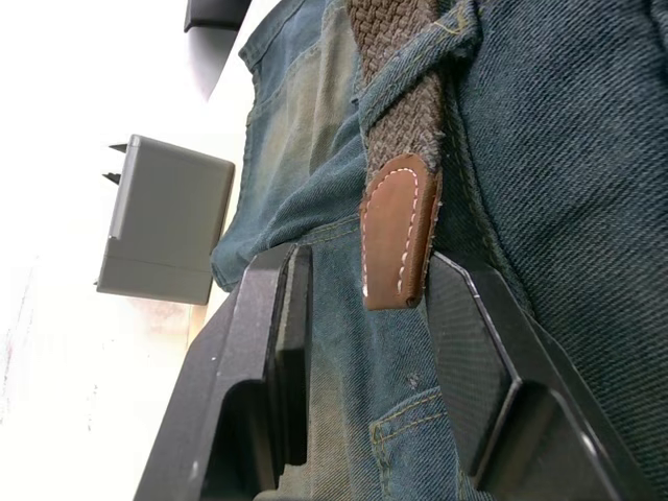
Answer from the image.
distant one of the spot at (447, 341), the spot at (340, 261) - The spot at (340, 261)
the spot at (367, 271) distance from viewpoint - 9.7 cm
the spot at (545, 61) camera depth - 8.4 cm
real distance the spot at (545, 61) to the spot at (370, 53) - 5.0 cm
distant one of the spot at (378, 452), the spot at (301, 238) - The spot at (301, 238)
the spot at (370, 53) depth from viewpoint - 11.7 cm
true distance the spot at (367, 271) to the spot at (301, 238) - 10.0 cm
